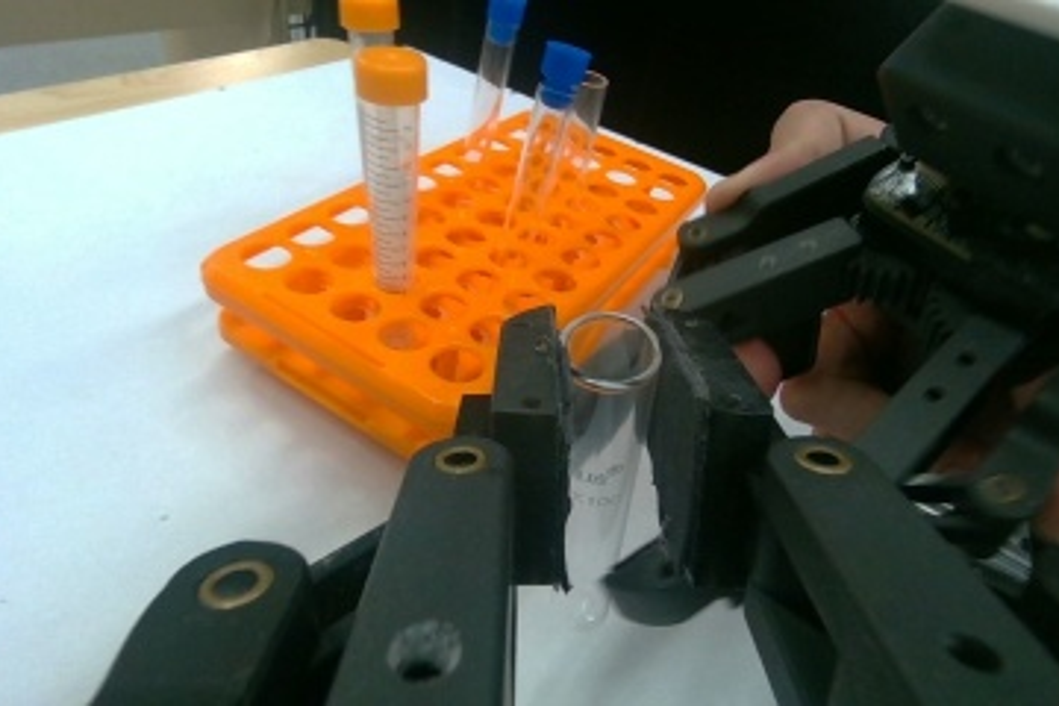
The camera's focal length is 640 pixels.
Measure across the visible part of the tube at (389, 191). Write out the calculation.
Physical span: about 8.2 cm
Edges: (389, 48), (389, 289)
Apparent span = 289 - 48 = 241 px
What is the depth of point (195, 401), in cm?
24.5
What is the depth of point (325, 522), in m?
0.22
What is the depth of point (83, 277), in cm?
28.4
